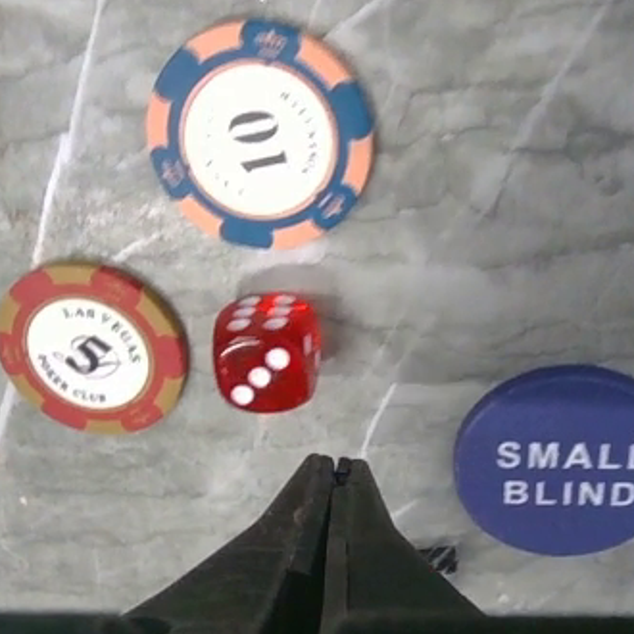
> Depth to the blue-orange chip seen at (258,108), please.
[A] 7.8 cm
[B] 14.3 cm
B
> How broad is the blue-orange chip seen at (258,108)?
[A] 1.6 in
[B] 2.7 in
A
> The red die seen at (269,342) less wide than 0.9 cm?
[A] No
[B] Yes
A
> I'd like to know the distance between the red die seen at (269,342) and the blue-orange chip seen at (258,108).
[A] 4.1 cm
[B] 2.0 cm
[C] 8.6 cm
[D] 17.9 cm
A
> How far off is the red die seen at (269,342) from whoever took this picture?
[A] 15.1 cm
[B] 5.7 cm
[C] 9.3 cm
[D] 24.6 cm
A
